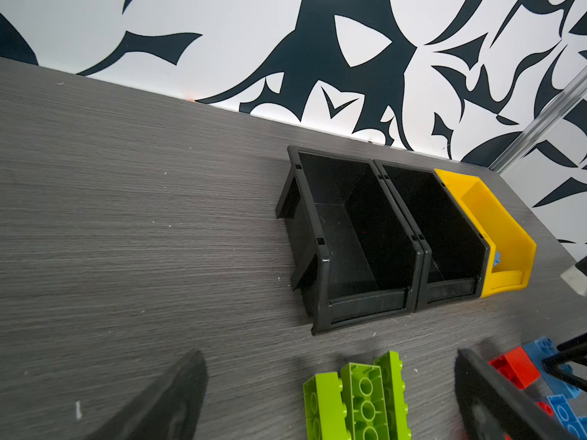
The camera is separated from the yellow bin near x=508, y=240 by 40.4cm.
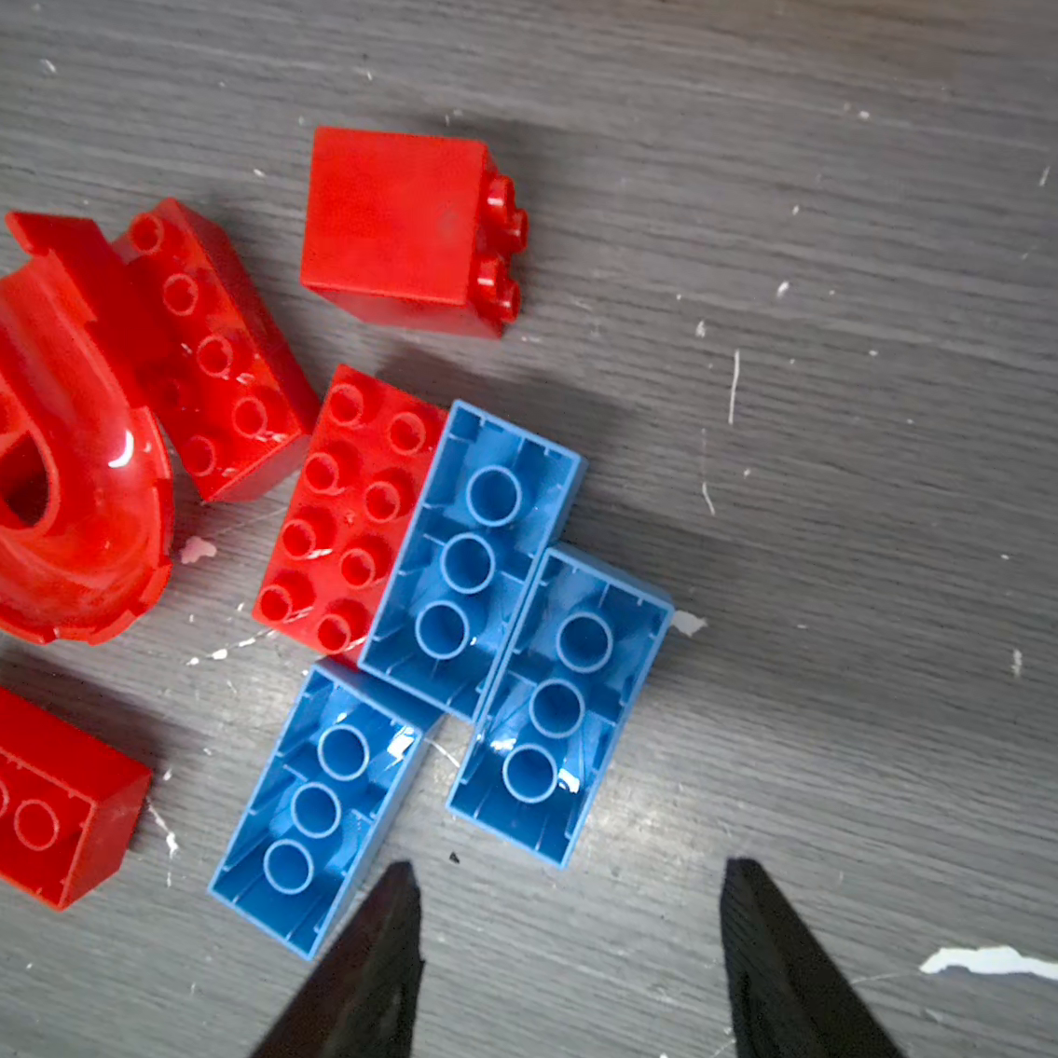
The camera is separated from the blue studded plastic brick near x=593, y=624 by 13.8cm.
